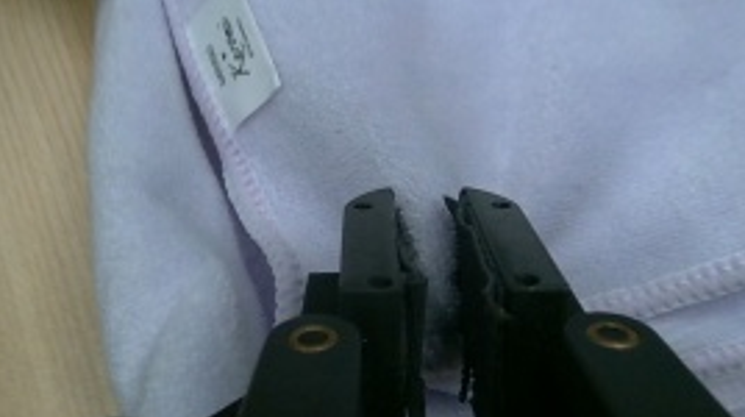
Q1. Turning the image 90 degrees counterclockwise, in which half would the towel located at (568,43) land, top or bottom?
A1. Top

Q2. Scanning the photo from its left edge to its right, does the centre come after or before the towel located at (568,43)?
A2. Before

